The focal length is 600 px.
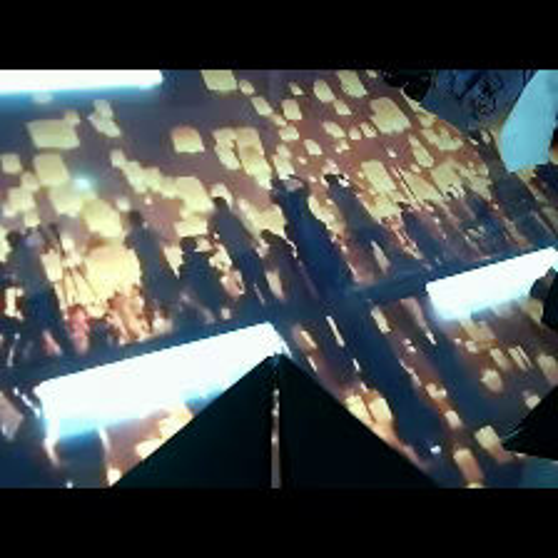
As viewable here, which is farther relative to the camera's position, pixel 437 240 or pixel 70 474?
pixel 437 240

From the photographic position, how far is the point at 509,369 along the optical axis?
0.66m

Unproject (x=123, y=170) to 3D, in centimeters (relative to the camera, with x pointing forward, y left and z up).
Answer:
(66.4, 15.2, 13.1)

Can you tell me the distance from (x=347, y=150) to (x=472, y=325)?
10.88 inches

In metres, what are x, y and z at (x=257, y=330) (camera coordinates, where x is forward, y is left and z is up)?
(0.602, 0.002, -0.042)

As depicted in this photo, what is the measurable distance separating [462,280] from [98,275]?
1.382ft

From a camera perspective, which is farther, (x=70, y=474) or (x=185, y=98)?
(x=185, y=98)

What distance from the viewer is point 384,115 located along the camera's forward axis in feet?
2.77

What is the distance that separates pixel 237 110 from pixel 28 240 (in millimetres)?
325

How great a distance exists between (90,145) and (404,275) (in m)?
0.39

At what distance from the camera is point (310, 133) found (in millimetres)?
783

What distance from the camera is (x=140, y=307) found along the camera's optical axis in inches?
22.77

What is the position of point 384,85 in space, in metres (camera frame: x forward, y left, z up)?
(0.883, -0.184, 0.300)

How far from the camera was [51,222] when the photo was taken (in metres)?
0.60

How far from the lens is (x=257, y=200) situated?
2.278ft

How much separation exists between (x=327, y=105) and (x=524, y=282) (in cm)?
34.9

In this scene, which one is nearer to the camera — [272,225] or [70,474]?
[70,474]

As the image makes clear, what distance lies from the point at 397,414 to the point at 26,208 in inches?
16.77

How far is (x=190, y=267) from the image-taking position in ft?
2.03

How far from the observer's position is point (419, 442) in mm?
584

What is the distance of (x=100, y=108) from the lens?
705 mm
